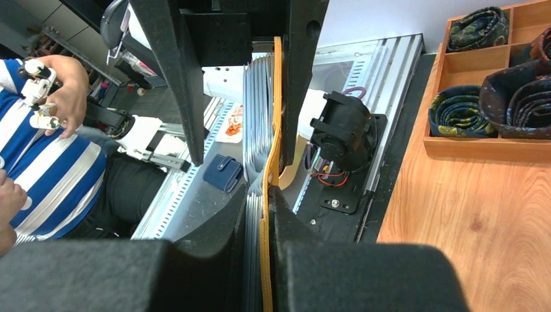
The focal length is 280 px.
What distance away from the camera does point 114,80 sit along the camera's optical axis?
4.065m

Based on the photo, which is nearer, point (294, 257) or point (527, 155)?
point (294, 257)

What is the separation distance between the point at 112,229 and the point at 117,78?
3803 millimetres

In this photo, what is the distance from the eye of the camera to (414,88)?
0.540m

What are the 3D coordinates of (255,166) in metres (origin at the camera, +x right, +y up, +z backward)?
(-0.008, -0.005, -0.123)

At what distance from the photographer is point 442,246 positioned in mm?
371

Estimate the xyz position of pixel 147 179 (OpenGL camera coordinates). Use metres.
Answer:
(-0.403, -0.079, -0.894)

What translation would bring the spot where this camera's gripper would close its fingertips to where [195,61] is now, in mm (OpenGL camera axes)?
(-42, 77, -24)

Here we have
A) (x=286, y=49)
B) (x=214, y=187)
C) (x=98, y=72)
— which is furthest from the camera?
(x=98, y=72)

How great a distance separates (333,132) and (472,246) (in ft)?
0.752

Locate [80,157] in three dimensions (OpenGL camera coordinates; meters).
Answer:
(-0.632, -0.011, -0.913)

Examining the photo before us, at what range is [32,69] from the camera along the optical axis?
29.36 inches

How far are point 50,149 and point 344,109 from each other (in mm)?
903

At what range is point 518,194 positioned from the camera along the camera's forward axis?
14.02 inches

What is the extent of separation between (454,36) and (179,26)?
473 mm

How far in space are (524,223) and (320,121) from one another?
280 millimetres

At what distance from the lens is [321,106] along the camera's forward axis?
415 mm

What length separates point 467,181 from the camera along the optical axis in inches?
15.54

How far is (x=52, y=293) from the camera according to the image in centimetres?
3.0

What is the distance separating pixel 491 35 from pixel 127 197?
990mm

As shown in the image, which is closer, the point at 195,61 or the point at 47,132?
the point at 195,61

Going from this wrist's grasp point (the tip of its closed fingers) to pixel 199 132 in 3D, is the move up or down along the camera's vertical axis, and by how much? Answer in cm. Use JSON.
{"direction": "up", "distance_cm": 3.3}

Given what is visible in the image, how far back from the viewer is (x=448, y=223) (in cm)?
38.0

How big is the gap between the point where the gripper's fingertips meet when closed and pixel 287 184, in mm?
401

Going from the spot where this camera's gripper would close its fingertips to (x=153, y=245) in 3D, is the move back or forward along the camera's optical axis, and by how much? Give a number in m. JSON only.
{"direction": "back", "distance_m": 0.116}

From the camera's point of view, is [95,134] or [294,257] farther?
[95,134]

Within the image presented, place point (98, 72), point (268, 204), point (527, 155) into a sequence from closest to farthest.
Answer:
point (268, 204), point (527, 155), point (98, 72)
